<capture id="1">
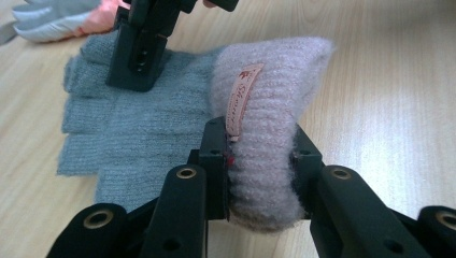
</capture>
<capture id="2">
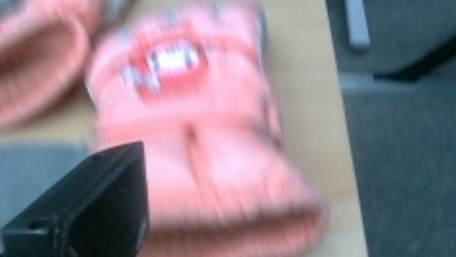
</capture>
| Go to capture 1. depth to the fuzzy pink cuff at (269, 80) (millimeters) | 92 |
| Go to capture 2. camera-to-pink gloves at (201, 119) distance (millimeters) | 167 |
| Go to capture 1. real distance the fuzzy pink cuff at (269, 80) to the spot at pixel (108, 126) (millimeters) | 108 |
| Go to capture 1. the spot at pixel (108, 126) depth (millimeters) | 147 |
